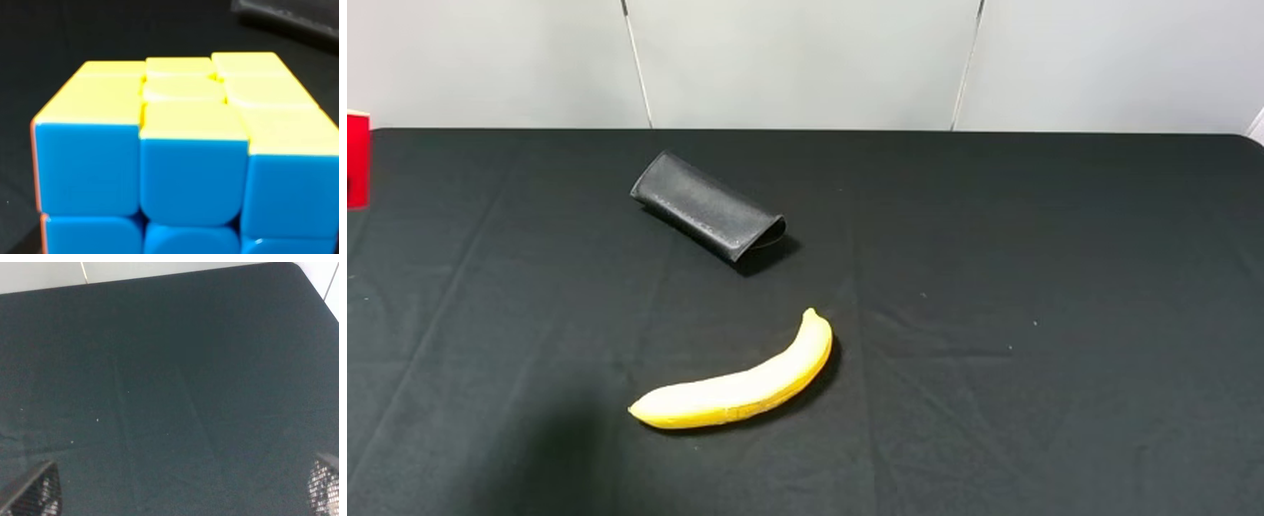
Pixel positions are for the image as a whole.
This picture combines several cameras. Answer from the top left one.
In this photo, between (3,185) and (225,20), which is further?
(225,20)

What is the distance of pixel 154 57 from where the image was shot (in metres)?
0.41

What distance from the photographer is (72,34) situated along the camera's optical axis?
429mm

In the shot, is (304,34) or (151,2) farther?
(151,2)

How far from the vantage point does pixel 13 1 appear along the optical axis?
45.0 centimetres

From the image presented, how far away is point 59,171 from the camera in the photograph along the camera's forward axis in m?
0.07

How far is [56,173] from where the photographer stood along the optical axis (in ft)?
0.24

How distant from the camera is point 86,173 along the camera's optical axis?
73mm

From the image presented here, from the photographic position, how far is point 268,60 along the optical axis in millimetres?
116

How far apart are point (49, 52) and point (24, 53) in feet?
0.08

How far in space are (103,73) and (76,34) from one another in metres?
0.35

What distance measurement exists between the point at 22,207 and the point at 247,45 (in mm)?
261

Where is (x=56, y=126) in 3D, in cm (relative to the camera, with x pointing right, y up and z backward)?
(-1.9, 0.0, -7.0)

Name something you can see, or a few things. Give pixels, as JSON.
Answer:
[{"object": "puzzle cube", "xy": [193, 165]}]

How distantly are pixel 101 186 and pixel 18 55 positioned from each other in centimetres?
38.4

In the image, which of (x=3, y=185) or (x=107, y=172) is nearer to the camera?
(x=107, y=172)

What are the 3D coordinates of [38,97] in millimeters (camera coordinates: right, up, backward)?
(-127, 29, -399)

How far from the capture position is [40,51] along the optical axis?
42.2cm
